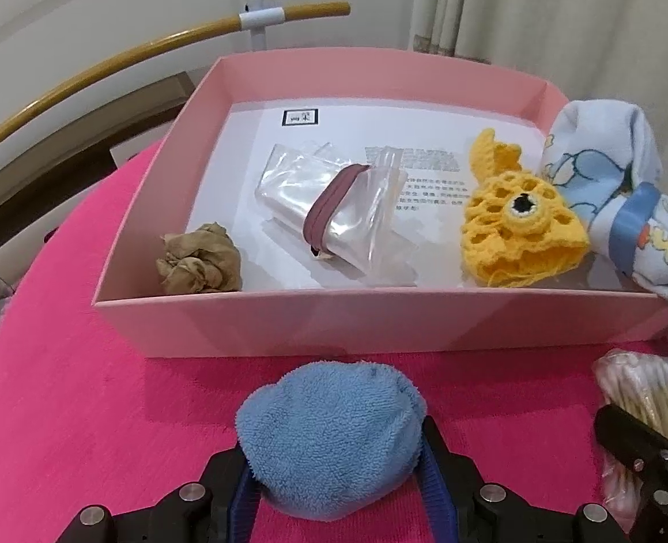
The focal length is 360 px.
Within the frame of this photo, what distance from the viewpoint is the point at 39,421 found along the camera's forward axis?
0.395 ft

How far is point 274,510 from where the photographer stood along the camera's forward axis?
108 mm

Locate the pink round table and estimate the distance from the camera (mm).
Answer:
[108,420], 126 mm

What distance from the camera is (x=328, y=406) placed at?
9.0 centimetres

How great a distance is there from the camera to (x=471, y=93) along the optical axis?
11.14 inches

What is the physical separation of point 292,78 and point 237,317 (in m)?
0.238

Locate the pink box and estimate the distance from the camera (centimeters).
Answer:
(385,328), 13.0 centimeters

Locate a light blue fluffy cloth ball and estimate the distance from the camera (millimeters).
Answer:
[333, 437], 84 millimeters

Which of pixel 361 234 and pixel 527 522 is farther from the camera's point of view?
pixel 361 234

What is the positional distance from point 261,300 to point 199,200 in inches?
4.85

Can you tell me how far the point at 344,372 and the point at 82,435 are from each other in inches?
4.81

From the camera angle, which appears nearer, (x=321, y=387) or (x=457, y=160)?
(x=321, y=387)

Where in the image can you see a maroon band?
(327, 206)

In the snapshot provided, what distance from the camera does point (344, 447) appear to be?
83mm

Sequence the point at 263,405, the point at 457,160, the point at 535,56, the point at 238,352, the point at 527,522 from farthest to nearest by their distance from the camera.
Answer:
the point at 535,56, the point at 457,160, the point at 238,352, the point at 263,405, the point at 527,522

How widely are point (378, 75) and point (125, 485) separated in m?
0.323

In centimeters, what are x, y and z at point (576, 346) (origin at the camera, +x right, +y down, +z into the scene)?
(12.1, 3.2, 15.0)

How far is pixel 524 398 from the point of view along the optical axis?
5.35 inches

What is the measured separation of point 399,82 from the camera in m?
0.280

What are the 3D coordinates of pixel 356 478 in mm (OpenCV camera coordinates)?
(6, 51, 80)

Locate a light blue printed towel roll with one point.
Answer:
[621, 184]

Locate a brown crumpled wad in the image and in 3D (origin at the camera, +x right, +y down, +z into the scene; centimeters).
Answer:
(200, 264), at (-5.3, -0.4, 13.8)

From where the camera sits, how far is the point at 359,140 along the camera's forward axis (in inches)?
9.72
